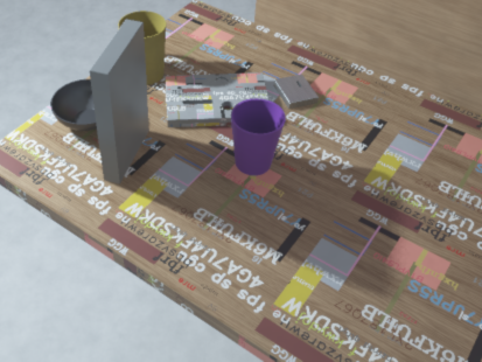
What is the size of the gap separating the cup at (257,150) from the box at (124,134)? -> ~0.14m
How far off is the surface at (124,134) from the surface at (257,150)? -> ~0.19m
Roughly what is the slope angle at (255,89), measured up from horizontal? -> ~0 degrees
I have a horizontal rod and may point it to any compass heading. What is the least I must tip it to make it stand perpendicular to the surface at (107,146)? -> ~0 degrees
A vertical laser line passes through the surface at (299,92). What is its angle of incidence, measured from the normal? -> ~1 degree
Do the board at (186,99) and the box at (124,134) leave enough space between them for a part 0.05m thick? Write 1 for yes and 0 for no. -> 0
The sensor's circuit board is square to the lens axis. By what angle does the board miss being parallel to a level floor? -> ~42 degrees
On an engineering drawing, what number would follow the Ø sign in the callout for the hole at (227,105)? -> ~0.02m
